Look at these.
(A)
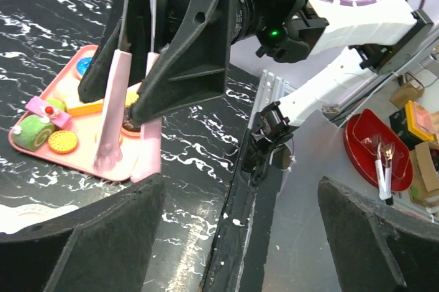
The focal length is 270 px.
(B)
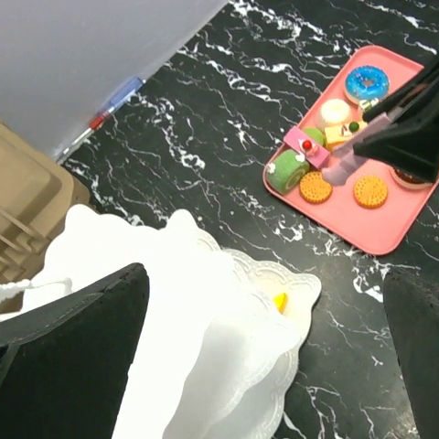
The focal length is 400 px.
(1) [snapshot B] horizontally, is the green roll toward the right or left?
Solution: Right.
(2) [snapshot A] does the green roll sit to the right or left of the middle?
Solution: Left.
